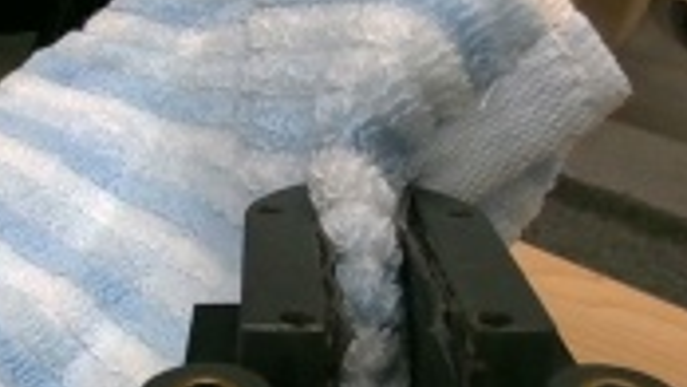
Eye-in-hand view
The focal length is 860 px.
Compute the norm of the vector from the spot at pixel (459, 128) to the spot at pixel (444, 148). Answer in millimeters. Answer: 4 millimeters
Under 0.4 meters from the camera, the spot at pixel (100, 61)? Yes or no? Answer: yes
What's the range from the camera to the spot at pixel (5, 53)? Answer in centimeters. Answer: 170.7 centimeters
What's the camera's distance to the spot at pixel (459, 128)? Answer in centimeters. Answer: 12.6 centimeters
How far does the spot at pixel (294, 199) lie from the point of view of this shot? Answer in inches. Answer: 4.5 inches
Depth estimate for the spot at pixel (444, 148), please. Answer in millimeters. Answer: 126 millimeters
